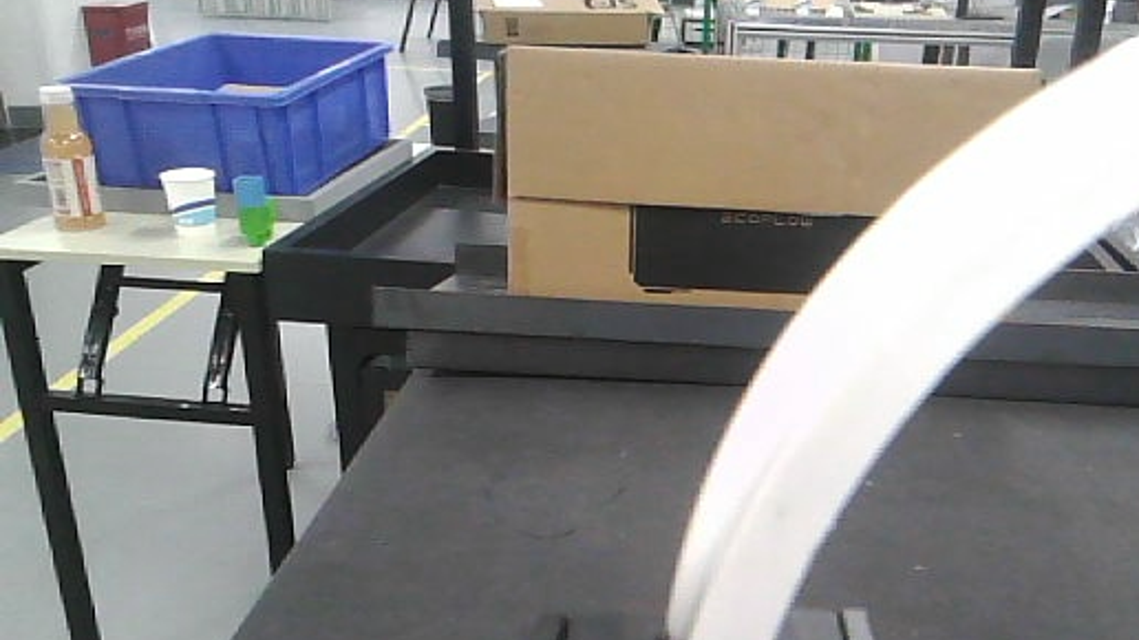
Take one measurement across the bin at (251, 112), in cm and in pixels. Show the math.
Real size ≈ 46.3 cm
Opposite edges: (79, 104), (387, 120)
Apparent size = √((387 − 79)² + (120 − 104)²) = 308 px
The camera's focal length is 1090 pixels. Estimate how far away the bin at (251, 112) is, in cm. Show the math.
Distance = focal length × real size ÷ apparent size = 1090 × 46.3 ÷ 308 = 163.9 cm
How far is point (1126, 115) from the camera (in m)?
0.083
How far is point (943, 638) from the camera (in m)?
0.677
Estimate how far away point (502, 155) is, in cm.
103.9
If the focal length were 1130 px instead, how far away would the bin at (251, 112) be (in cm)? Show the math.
Distance = focal length × real size ÷ apparent size = 1130 × 46.3 ÷ 308 = 169.9 cm
